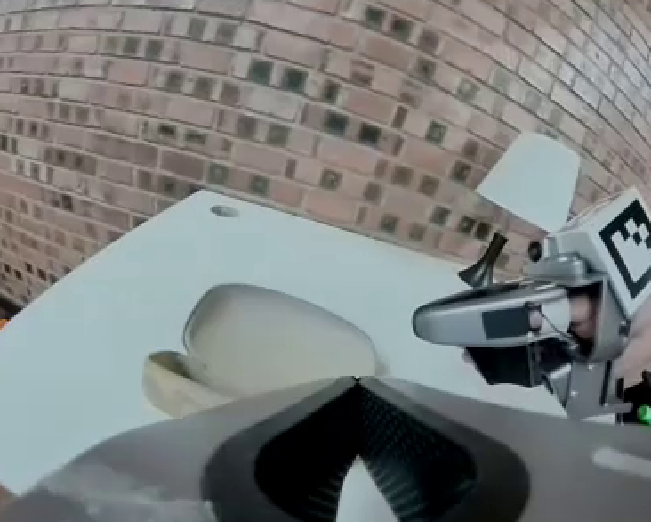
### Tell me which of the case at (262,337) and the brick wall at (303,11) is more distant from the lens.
The brick wall

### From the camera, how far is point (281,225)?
~558 mm

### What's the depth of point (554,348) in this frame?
~162 mm

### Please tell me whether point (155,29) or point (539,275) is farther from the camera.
Point (155,29)

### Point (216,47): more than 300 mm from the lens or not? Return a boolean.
True

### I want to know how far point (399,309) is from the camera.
~408 mm

